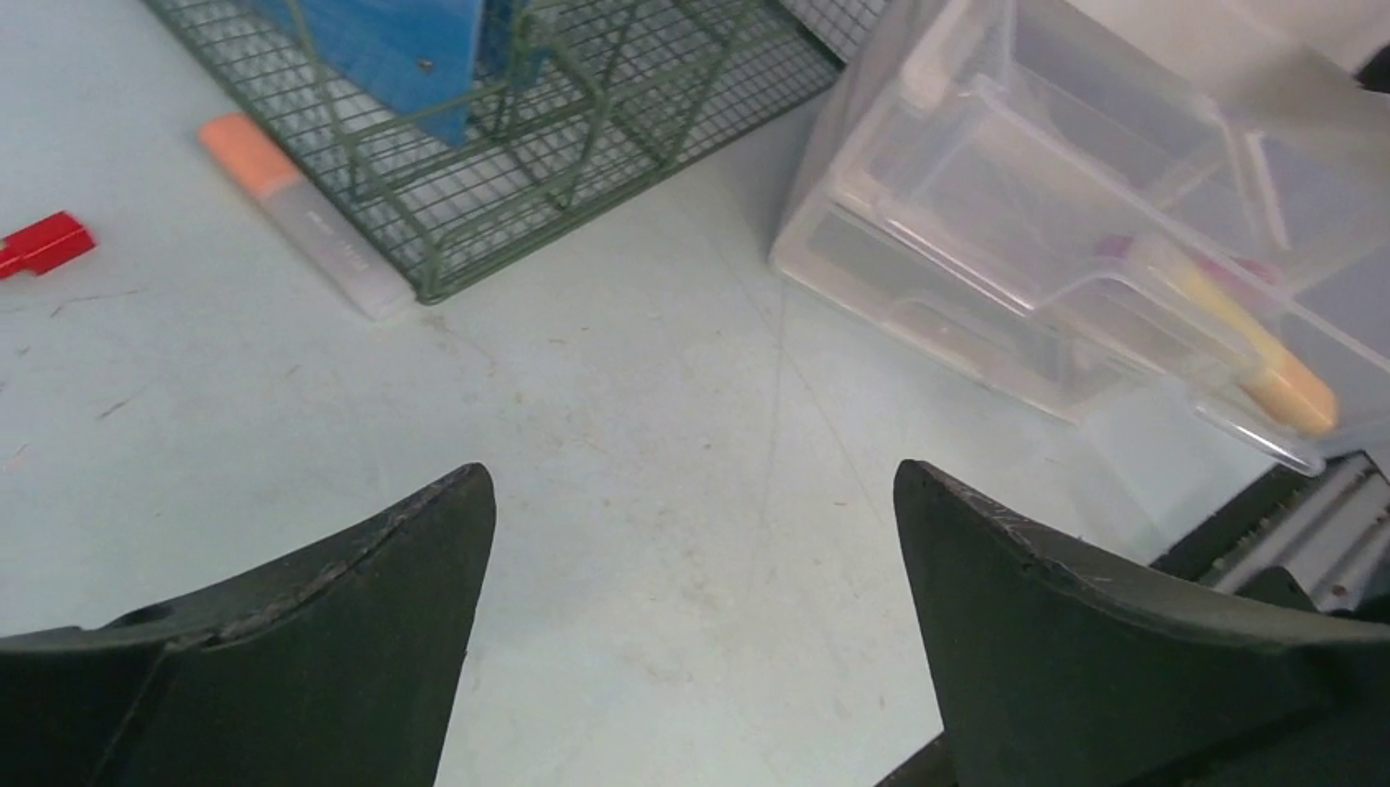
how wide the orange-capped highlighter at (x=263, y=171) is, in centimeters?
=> 2.3
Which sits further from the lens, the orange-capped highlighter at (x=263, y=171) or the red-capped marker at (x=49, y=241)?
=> orange-capped highlighter
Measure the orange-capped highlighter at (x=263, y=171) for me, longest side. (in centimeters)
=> 11.9
